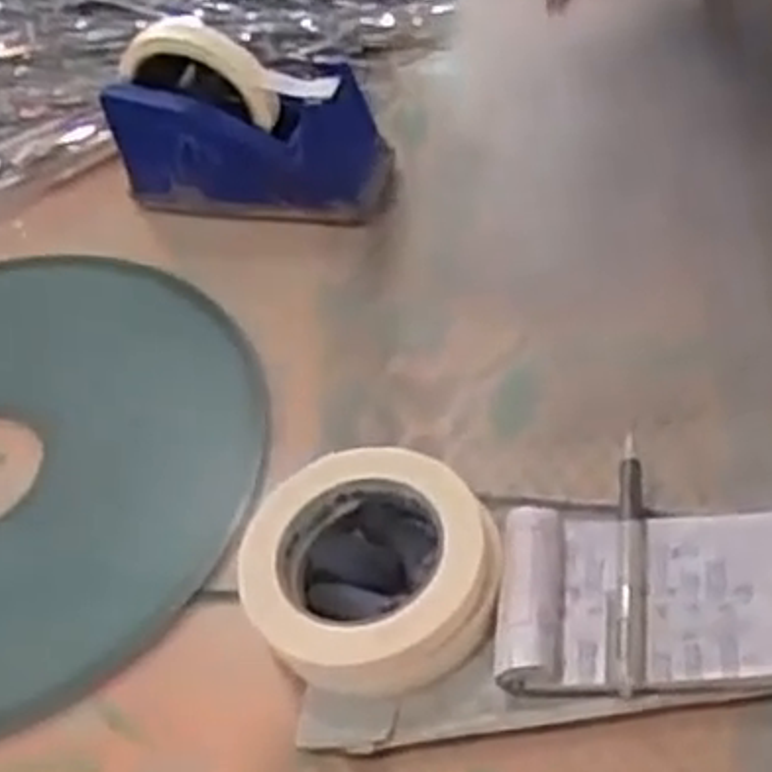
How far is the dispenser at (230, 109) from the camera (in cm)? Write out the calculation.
Opposite edges: (102, 110), (383, 136)
True size across the view ≈ 17.1 cm
Size in the image = sqrt((383 - 102)^2 + (136 - 110)^2) = 282 px
Focal length ≈ 1310 px
Depth = focal length * true size / size in the image = 1310 * 17.1 / 282 = 79.4 cm
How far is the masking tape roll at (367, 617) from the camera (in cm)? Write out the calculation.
Opposite edges: (236, 572), (500, 572)
True size across the view ≈ 12.6 cm
Size in the image = 500 - 236 = 264 px
Depth = focal length * true size / size in the image = 1310 * 12.6 / 264 = 62.5 cm
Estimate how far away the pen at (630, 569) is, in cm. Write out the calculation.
Opposite edges: (632, 441), (630, 697)
True size across the view ≈ 12.2 cm
Size in the image = sqrt((632 - 630)^2 + (697 - 441)^2) = 256 px
Depth = focal length * true size / size in the image = 1310 * 12.2 / 256 = 62.4 cm
